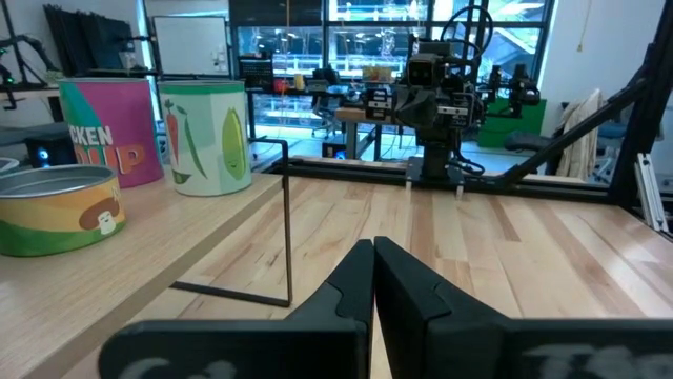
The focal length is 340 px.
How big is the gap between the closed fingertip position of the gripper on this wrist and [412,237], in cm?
43.4

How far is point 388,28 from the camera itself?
13.832ft

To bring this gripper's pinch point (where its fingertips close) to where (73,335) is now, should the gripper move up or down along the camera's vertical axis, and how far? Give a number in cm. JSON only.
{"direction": "down", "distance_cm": 3.4}

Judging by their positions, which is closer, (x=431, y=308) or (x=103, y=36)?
(x=431, y=308)

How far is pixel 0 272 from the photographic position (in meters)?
0.16

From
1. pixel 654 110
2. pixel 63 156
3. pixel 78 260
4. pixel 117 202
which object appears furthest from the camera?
pixel 63 156

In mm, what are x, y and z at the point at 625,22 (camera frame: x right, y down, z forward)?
(3303, -1975, 3911)

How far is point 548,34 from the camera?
4.15 m

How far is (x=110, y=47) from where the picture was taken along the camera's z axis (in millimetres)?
4062

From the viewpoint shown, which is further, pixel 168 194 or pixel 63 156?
pixel 63 156

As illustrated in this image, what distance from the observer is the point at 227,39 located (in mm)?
4548

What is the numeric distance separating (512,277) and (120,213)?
42.7 centimetres

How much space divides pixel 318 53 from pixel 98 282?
4.72 metres

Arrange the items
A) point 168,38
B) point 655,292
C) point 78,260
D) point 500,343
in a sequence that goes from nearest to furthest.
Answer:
point 500,343, point 78,260, point 655,292, point 168,38

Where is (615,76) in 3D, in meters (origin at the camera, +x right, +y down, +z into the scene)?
(3.329, -1.411, 4.071)

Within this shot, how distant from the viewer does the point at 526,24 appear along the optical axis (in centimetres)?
420.6

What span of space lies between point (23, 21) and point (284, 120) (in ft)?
9.45

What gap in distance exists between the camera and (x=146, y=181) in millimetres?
287

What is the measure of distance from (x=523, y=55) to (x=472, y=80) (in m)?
4.56

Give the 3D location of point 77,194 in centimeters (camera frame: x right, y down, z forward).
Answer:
(-13.9, 0.0, 17.8)

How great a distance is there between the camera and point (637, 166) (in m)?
0.64

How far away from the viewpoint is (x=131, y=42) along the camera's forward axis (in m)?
4.35

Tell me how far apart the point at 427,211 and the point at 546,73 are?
465.4 cm

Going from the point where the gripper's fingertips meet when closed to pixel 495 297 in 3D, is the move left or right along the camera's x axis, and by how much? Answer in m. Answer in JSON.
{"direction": "right", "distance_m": 0.169}

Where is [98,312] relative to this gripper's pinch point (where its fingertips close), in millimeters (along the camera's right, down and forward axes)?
(-108, 29, 28)

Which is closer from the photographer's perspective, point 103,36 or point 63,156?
point 63,156
